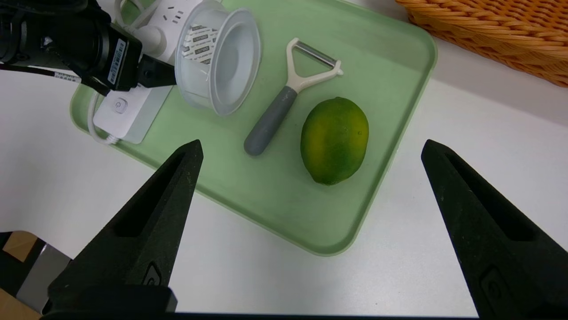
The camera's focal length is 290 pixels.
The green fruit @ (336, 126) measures 60 millimetres across.
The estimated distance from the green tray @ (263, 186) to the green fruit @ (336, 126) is 113 millimetres.
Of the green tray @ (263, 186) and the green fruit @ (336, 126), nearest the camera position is the green fruit.
